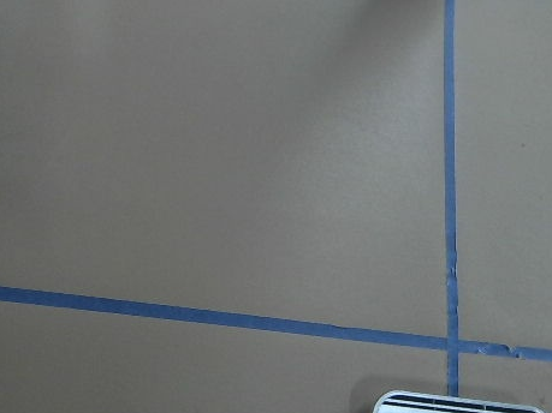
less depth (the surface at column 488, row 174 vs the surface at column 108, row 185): the surface at column 108, row 185
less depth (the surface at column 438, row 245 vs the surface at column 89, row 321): the surface at column 89, row 321
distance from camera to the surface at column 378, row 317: 44 cm
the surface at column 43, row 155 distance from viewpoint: 41 cm
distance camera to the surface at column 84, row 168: 42 cm
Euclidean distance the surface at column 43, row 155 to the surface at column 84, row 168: 3 cm
